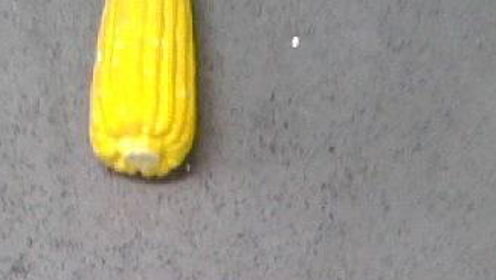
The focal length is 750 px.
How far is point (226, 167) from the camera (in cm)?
37.8
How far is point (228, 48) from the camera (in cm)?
42.7
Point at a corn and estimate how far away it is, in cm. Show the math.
Position in the image: (145, 106)
Edges: (98, 48), (194, 48)
Apparent span = 194 − 98 = 96 px
Physical span ≈ 4.8 cm
Distance from the camera = focal length × physical span / apparent span = 750 × 4.8 / 96 = 37.5 cm
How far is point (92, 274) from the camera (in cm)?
34.3
